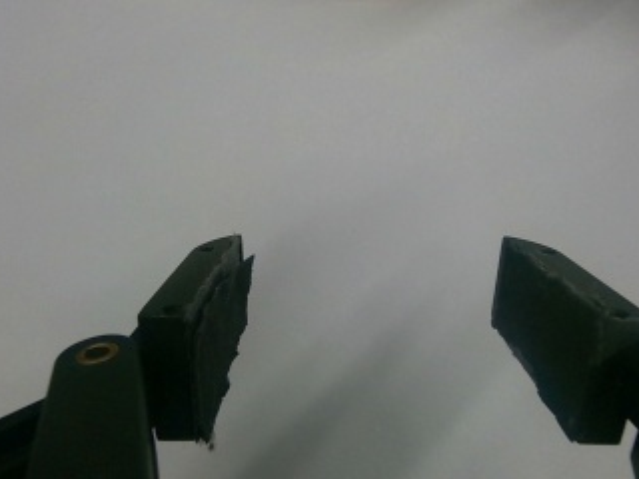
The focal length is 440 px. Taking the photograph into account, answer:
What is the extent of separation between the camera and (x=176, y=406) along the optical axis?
0.240ft

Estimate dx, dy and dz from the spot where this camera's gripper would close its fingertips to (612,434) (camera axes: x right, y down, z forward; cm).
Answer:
(3.6, 2.5, -4.2)

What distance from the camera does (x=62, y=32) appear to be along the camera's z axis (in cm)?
26.0

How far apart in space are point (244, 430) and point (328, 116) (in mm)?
156

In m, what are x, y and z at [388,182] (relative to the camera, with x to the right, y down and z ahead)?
(0.033, -0.027, 0.207)

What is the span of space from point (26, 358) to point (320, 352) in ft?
0.351

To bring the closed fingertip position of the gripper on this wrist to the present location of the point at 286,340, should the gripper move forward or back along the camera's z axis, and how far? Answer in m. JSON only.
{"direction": "forward", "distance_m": 0.053}

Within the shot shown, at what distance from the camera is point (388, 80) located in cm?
24.5

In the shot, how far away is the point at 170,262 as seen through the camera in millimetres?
182

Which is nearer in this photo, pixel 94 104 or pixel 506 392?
pixel 506 392

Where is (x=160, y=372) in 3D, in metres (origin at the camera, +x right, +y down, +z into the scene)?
(-0.026, 0.022, 0.072)

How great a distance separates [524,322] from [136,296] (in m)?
0.143

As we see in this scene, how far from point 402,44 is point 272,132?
0.350 feet

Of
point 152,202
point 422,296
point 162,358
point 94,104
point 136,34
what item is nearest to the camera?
point 162,358

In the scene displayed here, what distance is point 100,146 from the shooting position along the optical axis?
0.214m

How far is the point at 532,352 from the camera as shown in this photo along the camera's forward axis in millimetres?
86

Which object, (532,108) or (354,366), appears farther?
(532,108)

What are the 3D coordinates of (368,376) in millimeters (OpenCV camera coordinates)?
(18, 51, 159)

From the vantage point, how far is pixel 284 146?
0.712 feet

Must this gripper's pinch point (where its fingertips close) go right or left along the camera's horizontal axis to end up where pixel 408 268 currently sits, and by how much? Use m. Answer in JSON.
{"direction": "right", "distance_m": 0.024}

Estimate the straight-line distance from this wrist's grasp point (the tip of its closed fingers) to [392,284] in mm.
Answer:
69

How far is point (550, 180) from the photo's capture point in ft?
0.689

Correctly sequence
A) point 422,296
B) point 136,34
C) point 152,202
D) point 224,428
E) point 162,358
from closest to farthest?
point 162,358 → point 224,428 → point 422,296 → point 152,202 → point 136,34

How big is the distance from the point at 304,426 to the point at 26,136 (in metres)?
0.192

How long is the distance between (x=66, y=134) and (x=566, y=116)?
262 mm

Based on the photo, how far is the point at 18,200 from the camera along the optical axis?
19.7 cm

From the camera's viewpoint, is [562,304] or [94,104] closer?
[562,304]
